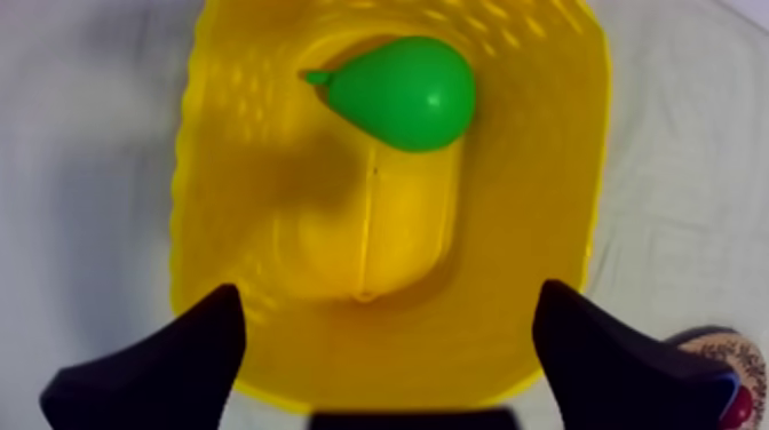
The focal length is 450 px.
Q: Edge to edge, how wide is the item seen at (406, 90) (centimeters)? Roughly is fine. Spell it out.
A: Seven centimetres
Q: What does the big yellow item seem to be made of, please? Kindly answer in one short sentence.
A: It seems to be made of plastic.
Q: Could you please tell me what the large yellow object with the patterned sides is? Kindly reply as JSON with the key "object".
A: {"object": "basket"}
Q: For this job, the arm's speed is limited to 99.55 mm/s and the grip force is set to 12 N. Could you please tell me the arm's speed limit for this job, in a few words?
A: 99.55 mm/s
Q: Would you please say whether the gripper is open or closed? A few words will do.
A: The gripper is open.
